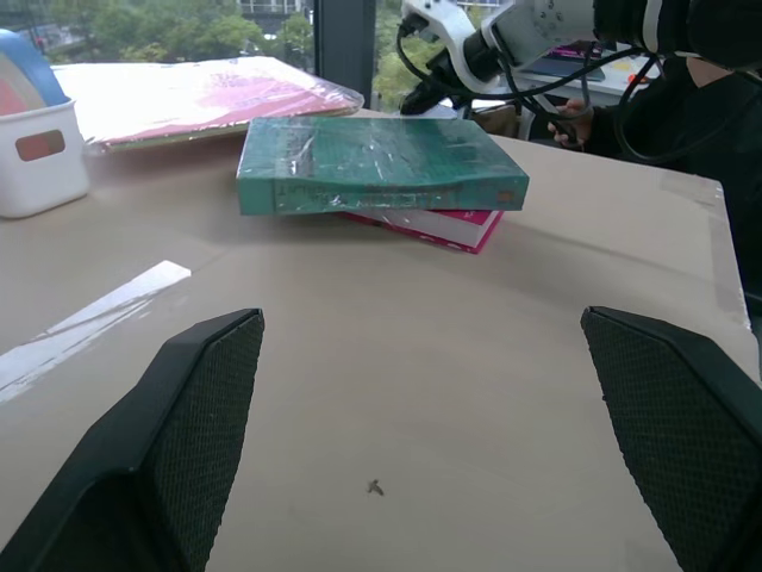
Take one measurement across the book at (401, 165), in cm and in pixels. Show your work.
Real span ~ 22.0 cm
Endpoints: (239, 165), (516, 165)
Span in pixels = 516 - 239 = 277 px
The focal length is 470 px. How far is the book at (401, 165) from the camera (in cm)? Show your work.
Distance from the camera = focal length * real span / span in pixels = 470 * 22.0 / 277 = 37.3 cm
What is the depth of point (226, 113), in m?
0.527
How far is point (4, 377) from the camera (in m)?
0.250
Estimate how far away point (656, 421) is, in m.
0.077
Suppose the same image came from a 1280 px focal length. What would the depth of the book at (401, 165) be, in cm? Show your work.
Distance from the camera = focal length * real span / span in pixels = 1280 * 22.0 / 277 = 101.7 cm
